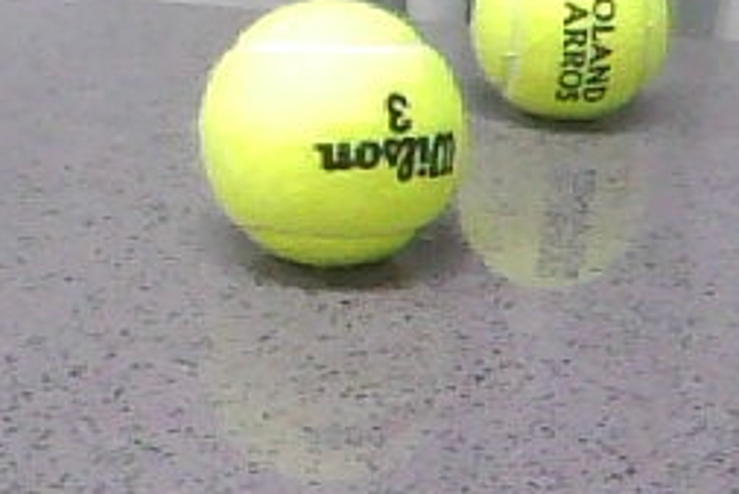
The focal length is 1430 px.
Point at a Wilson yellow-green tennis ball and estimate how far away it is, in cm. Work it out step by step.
Position in the image: (331, 112)
Edge pixels: (238, 227), (424, 41)
Size in pixels = √((424 − 238)² + (227 − 41)²) = 263 px
True size ≈ 6.6 cm
Depth = focal length × true size / size in pixels = 1430 × 6.6 / 263 = 35.9 cm
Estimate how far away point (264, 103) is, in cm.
34.5
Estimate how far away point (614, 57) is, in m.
0.481
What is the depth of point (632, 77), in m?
0.492
